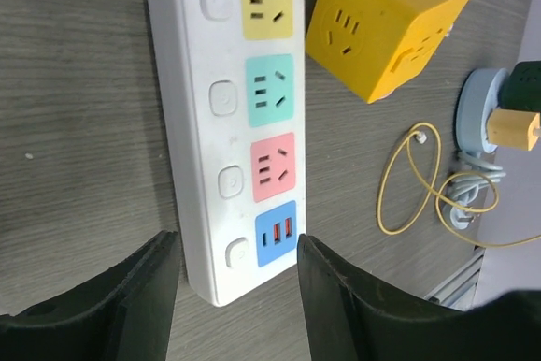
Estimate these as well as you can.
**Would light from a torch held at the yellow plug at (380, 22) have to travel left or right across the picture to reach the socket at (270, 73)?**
left

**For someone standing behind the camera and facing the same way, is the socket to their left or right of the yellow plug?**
left

